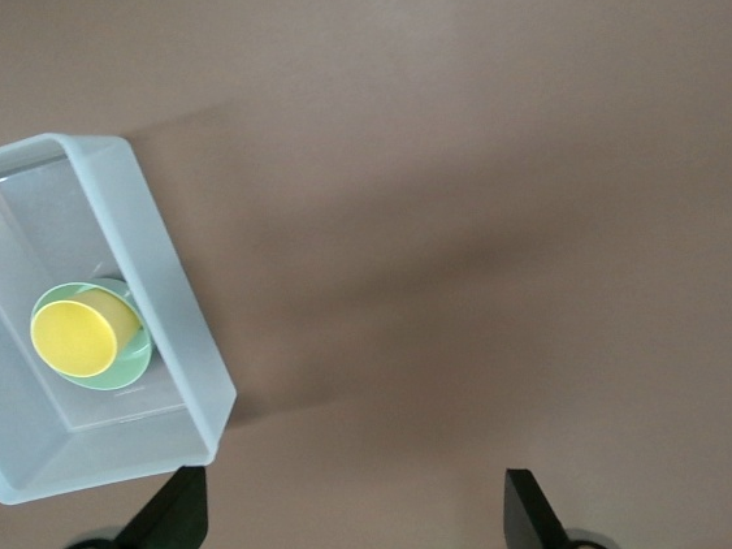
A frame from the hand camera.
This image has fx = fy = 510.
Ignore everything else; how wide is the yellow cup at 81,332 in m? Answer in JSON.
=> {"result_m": 0.086}
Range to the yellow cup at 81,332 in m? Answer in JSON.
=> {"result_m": 0.456}
